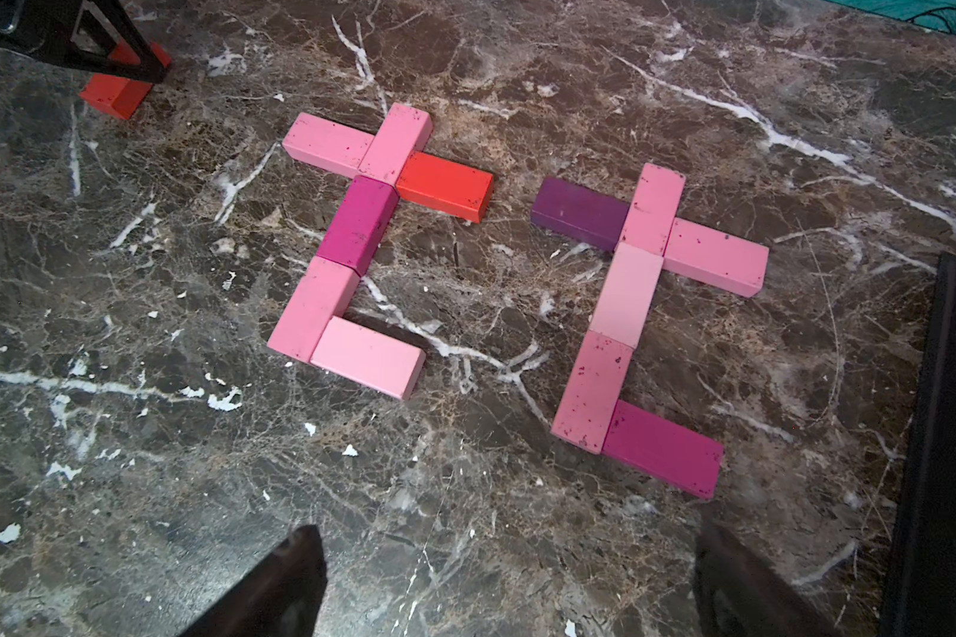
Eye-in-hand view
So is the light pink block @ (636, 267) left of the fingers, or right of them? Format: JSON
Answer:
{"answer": "right"}
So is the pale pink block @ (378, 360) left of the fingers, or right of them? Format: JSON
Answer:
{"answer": "left"}
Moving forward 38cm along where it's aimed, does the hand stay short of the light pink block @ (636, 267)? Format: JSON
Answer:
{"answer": false}
